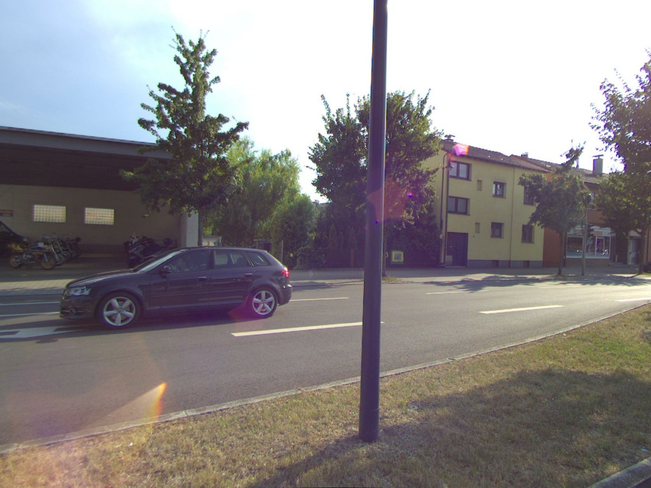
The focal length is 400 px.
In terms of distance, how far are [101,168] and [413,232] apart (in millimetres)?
18445

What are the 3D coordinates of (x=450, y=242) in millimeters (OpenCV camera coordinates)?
(8284, -124, 26188)

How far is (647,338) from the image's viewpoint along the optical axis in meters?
5.94

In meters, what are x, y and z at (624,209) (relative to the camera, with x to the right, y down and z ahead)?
(21.37, -2.39, 27.85)

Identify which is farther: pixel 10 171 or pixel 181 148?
pixel 10 171

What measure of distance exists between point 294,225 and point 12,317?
17.2 m

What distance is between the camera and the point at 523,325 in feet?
24.2

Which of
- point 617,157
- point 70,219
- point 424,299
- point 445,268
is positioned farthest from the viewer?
point 70,219

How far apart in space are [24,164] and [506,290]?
933 inches

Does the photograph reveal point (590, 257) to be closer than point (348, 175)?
No

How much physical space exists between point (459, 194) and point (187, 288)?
2220cm

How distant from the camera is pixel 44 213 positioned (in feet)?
104

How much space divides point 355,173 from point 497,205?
51.1 feet

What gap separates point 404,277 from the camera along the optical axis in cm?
1743

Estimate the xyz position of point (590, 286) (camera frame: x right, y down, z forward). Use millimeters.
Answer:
(10518, 1626, 15479)

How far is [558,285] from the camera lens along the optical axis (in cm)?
1531

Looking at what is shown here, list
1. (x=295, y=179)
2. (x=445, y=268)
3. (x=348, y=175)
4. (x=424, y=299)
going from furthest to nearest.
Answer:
(x=295, y=179) > (x=445, y=268) > (x=348, y=175) > (x=424, y=299)

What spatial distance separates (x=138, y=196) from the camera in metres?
13.6

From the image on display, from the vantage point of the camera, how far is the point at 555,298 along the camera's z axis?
11.6 m

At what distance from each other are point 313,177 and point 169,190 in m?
5.82

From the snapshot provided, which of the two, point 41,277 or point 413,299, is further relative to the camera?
point 41,277

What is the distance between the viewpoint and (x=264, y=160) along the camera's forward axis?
30.6 m

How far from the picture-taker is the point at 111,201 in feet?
109
